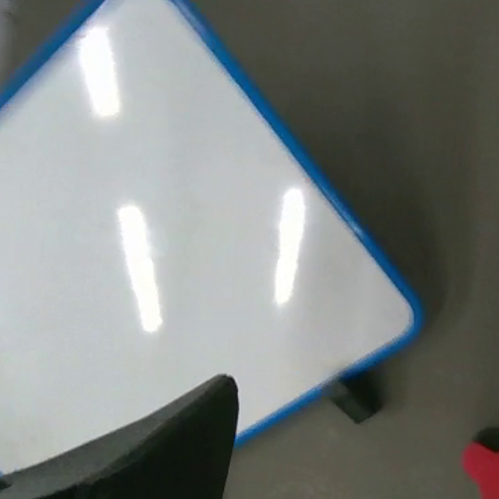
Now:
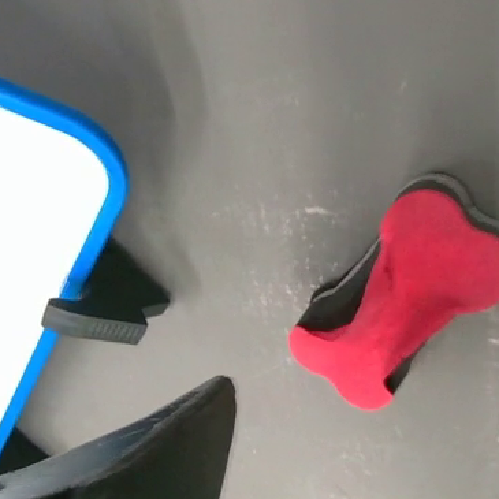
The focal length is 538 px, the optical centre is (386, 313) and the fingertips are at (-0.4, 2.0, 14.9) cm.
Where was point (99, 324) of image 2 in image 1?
[350, 399]
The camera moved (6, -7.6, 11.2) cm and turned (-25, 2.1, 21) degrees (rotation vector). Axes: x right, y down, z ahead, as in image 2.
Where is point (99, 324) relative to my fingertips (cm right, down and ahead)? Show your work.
Same point in image 1: (350, 399)
Lens distortion: small
Without the rotation = (350, 399) rotated by (25, -2.1, -21) degrees = (319, 176)
Shift in x = 319 − 99 = 220 px
Pixels from centre = 319 − 386 = -67 px
Depth = (focal length × move right − pixels from centre × move ahead) ÷ shift = (538 × 6 − (-67) × 11.2) ÷ 220 = (3228 − (-750.4)) ÷ 220 = 3978.4 ÷ 220 = 18.1 cm
Right of the camera = (x − centre x) × depth ÷ focal length = (99 − 386) × 18.1 ÷ 538 = -9.7 cm
Down from the camera = (y − centre y) × depth ÷ focal length = (324 − 313) × 18.1 ÷ 538 = 0.4 cm
From the fingertips = (right, down, depth) − fingertips = (-9.7, 0.4, 18.1) − (-0.4, 2.0, 14.9) = (-9.3, -1.6, 3.2) cm
Would closing now pinch that exact spot? no
